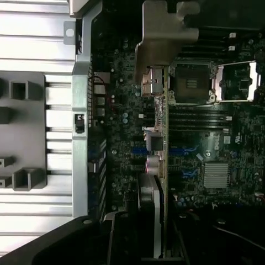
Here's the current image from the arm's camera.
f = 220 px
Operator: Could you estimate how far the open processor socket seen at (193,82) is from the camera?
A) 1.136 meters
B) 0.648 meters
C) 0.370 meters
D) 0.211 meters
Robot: C)
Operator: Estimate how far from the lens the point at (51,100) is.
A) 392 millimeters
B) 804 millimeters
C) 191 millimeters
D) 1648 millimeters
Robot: A)
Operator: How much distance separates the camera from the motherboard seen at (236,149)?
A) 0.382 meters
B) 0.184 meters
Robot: A)
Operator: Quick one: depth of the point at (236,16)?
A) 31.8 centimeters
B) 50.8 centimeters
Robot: A)
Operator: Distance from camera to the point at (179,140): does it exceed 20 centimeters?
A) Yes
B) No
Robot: A)
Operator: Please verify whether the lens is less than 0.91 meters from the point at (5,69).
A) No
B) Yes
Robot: B)
